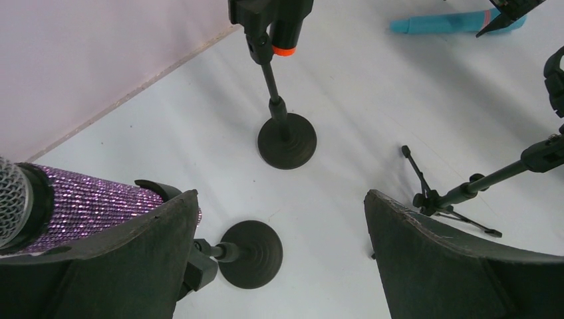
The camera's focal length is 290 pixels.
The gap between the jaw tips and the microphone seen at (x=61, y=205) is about 10cm.
